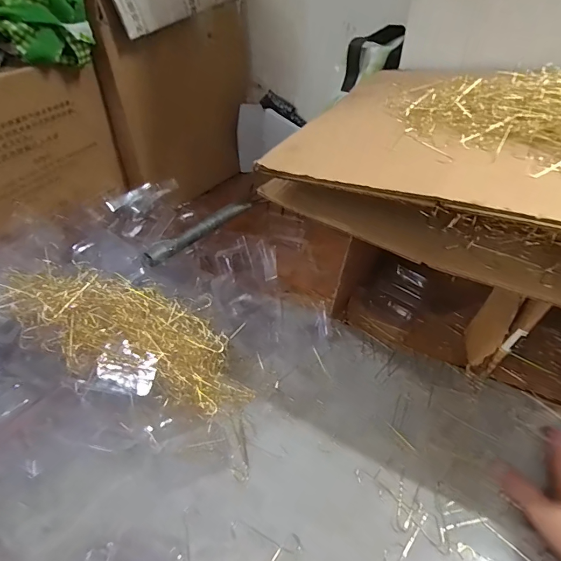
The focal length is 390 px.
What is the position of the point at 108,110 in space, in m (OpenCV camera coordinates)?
(-0.272, -0.269, 0.621)

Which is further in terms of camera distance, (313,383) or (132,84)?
(132,84)

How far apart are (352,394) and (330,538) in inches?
5.88

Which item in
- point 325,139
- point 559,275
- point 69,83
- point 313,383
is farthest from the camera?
point 69,83

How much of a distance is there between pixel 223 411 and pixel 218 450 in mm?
40

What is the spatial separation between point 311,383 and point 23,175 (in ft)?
1.571

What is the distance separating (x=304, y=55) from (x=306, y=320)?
54.0cm

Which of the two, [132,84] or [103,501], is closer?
[103,501]

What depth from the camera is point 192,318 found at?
1.443 ft

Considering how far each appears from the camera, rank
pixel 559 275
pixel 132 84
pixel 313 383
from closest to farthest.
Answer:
1. pixel 559 275
2. pixel 313 383
3. pixel 132 84

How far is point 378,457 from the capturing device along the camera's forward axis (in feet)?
1.309

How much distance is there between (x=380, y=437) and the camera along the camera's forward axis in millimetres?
413

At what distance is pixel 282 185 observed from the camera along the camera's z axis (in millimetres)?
402

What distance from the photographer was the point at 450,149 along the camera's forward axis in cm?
35.0

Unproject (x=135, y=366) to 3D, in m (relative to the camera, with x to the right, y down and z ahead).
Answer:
(-0.157, 0.093, 0.424)

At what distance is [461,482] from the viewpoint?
38.1 centimetres

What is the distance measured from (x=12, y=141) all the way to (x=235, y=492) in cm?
51.5

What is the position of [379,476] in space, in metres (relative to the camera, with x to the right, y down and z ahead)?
(0.097, 0.192, 0.384)

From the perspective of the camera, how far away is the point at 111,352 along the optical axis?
0.411 meters

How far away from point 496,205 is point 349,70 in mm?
469

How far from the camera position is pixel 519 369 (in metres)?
0.478

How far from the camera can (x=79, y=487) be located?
37.8 centimetres
